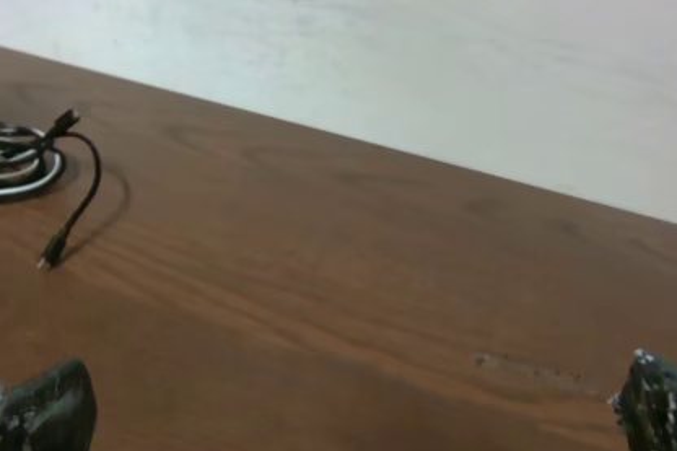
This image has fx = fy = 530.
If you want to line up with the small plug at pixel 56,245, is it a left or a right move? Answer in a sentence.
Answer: To reach the small plug at pixel 56,245, the hand has to go left.
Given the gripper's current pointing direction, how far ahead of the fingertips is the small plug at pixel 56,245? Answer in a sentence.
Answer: The small plug at pixel 56,245 lies ahead of the gripper tips, along the gripper axis, by 25.6 centimeters.
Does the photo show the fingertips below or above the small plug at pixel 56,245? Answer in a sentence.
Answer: In the photo, the fingertips are below the small plug at pixel 56,245.
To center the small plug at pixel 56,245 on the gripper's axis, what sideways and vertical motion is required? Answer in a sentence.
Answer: In gripper coordinates, pointing the fingers straight at the small plug at pixel 56,245 calls for a shift of 20.6 centimeters to the left and 9.4 centimeters down.
